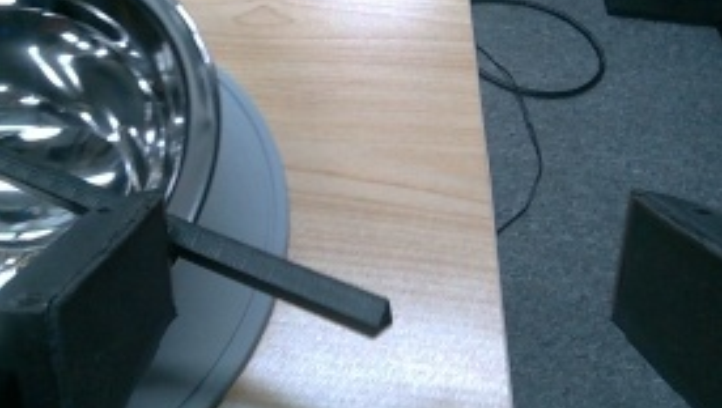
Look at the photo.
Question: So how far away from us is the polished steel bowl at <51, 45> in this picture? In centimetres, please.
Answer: 15 centimetres.

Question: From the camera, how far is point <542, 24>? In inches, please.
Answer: 46 inches.

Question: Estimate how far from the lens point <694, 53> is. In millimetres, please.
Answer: 1146 millimetres.

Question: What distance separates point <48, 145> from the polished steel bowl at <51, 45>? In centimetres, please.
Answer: 3 centimetres.

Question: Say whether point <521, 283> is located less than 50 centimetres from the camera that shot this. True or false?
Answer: False.

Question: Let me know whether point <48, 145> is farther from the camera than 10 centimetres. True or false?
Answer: True.

